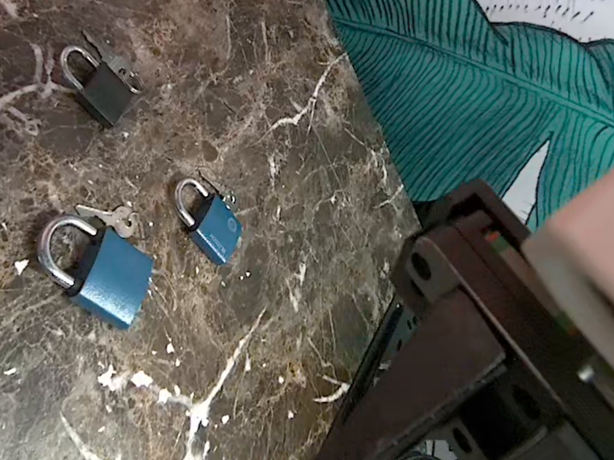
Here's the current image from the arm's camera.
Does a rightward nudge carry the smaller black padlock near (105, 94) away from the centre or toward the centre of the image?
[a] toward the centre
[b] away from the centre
a
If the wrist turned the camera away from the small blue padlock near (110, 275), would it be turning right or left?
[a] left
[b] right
b
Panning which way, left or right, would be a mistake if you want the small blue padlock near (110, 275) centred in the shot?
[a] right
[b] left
a
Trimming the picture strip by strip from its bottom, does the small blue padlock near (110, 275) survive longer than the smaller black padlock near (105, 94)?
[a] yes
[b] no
b
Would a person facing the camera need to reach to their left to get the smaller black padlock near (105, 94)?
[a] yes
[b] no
b
